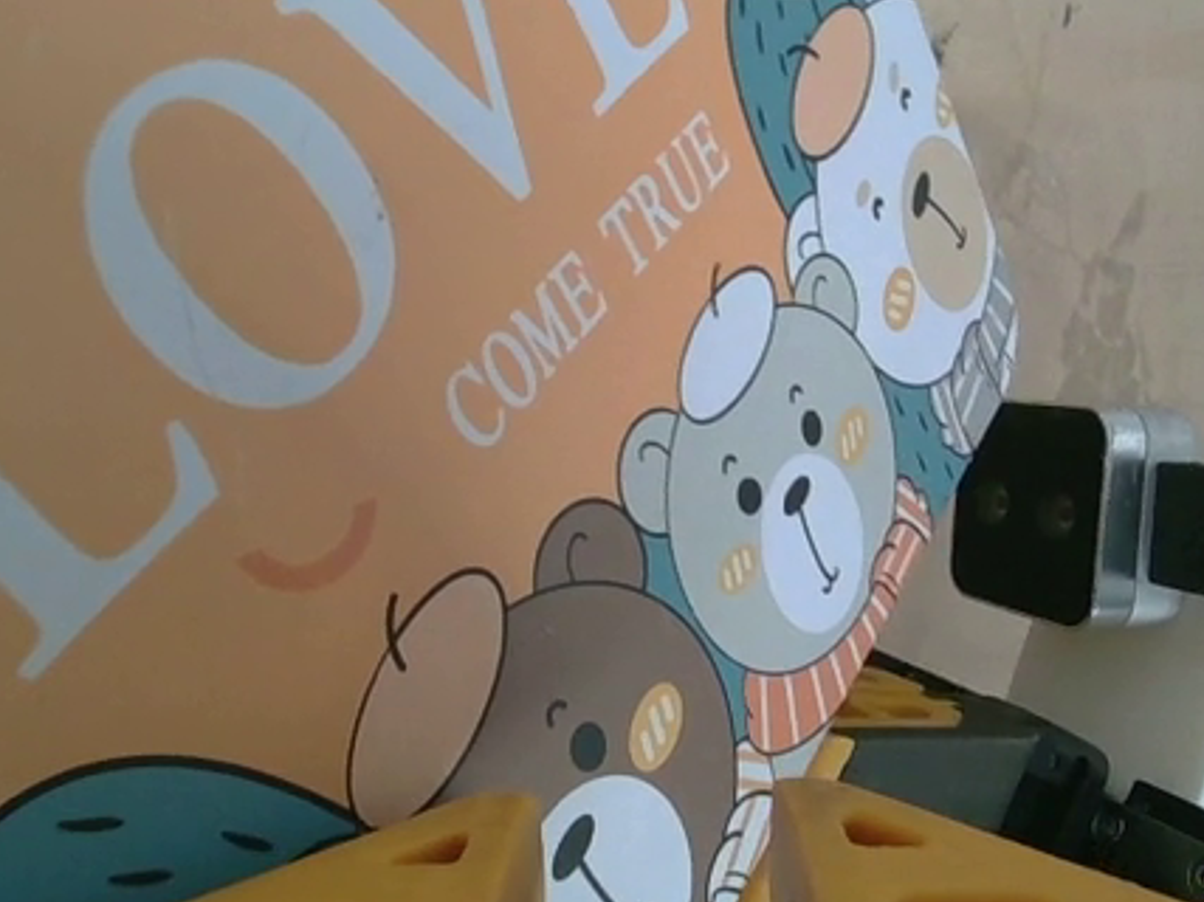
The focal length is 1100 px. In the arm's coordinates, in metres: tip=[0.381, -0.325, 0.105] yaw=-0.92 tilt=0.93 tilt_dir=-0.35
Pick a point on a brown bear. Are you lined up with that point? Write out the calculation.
Brown bear: at (551, 748)
Going straight down, the gripper lands at: (539, 794)
Offset right in the picture ~ 0.002 m
Offset up in the picture ~ 0.004 m
Picture right, in the arm's axes = (cos(yaw), sin(yaw)) = (cos(-0.92), sin(-0.92)) = (0.606, -0.796)
Picture up, in the arm's axes = (-sin(yaw), cos(yaw)) = (0.796, 0.606)
Move = offset right * picture right + offset up * picture up = 0.002 * (0.606, -0.796) + 0.004 * (0.796, 0.606) = (0.004, 0.001) m
Goal = tip + move = (0.381, -0.325) + (0.004, 0.001) = (0.385, -0.324) m
Length of the move = sqrt(0.004**2 + 0.001**2) = 0.004 m
Lined up (within 0.02 m)? 0.004 < 0.02, so yes
